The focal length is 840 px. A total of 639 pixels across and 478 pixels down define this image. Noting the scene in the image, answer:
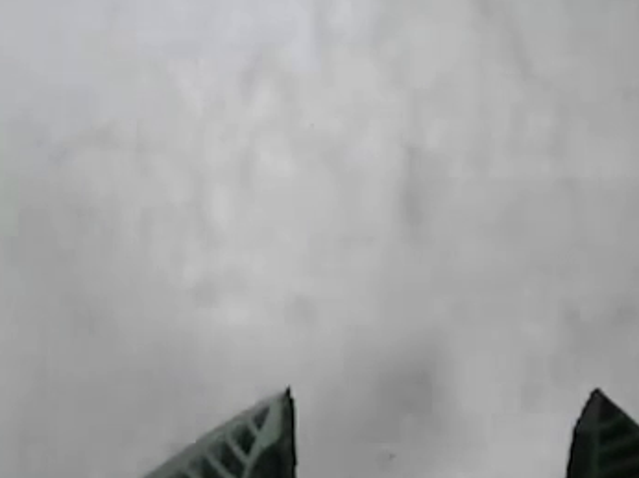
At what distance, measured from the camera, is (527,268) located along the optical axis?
0.503ft

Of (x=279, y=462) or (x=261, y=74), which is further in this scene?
(x=261, y=74)

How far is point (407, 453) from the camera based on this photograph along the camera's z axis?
15.1cm

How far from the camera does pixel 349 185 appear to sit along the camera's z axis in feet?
0.54

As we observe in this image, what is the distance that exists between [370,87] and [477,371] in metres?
0.06

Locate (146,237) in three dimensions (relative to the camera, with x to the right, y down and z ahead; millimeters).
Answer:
(-35, 0, 172)

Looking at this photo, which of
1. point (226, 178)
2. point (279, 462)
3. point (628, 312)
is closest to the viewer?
point (279, 462)

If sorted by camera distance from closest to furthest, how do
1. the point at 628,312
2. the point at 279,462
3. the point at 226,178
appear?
the point at 279,462, the point at 628,312, the point at 226,178

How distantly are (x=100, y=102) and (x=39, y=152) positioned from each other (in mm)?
17

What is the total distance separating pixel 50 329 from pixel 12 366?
0.01 meters

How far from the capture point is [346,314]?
15.9 centimetres

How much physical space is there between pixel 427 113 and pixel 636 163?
0.04 m

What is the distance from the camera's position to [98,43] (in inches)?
7.28

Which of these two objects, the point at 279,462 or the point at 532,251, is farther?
the point at 532,251

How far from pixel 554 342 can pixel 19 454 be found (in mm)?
107

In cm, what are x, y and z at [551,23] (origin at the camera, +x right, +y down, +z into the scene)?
(4.4, -4.1, 16.2)

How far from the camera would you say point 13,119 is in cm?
18.6

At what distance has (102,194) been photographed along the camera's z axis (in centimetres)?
17.7

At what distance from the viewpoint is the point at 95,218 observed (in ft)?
0.58

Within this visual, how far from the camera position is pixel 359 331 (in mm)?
158

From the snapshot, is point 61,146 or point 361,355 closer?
point 361,355

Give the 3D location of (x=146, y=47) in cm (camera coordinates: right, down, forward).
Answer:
(-3.7, -4.1, 18.2)

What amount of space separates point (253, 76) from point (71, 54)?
0.142ft
